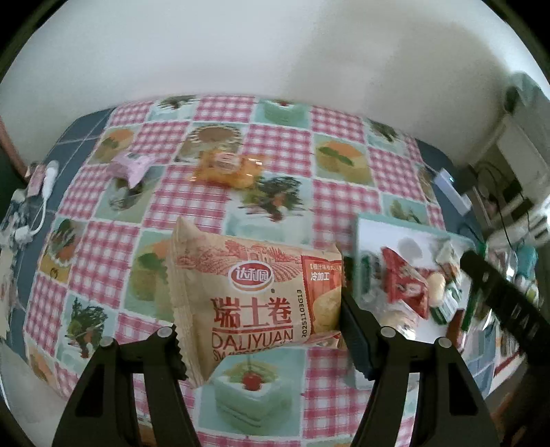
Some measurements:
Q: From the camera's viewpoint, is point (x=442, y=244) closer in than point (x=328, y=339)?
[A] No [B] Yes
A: [A]
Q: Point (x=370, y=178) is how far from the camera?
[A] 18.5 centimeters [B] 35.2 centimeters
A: [B]
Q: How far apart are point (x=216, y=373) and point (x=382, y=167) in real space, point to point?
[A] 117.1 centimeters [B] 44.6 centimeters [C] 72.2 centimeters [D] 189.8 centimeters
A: [B]
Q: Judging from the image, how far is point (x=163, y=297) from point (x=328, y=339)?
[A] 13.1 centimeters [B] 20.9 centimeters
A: [B]
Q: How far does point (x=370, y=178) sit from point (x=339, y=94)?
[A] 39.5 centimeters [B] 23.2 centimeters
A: [B]
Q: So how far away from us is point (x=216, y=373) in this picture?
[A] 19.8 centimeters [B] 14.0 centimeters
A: [A]
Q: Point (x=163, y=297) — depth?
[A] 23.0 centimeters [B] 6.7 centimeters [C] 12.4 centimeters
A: [A]
